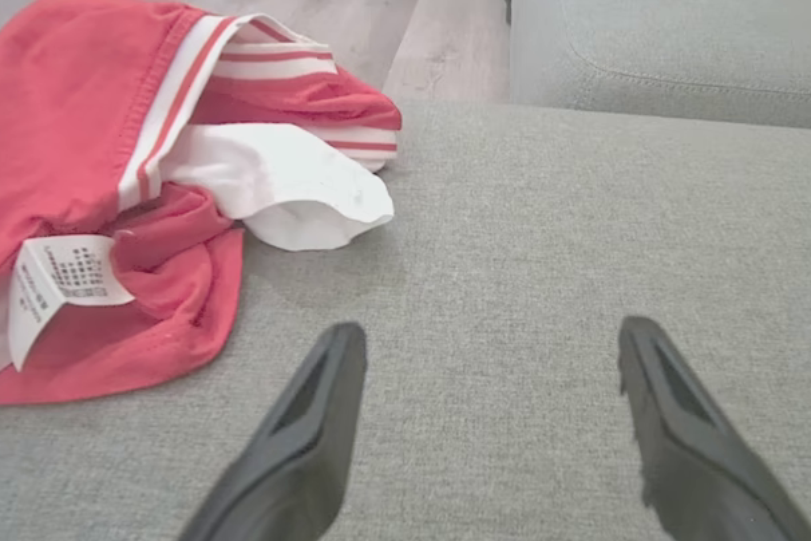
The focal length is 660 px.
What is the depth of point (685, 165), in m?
0.37
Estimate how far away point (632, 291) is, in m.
0.27
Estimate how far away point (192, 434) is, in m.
0.20
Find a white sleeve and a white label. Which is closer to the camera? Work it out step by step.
White sleeve: at (289, 185), depth ≈ 24.5 cm
White label: at (63, 272), depth ≈ 20.3 cm
Compare the depths: 20.3 < 24.5
Answer: white label
